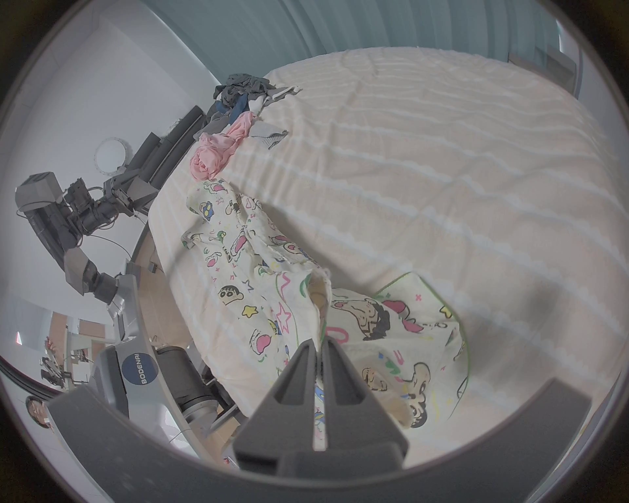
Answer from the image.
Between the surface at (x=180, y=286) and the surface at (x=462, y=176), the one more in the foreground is the surface at (x=462, y=176).
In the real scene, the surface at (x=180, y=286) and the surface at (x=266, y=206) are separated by 313 millimeters, point to point.
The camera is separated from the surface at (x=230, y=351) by 243 millimeters.
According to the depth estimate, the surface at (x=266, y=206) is 318 millimeters from the camera.
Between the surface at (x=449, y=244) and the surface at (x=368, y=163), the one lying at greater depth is the surface at (x=368, y=163).
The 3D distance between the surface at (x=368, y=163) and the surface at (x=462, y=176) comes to 152 millimeters.
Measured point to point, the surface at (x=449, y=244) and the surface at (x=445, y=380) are 150 millimeters apart.
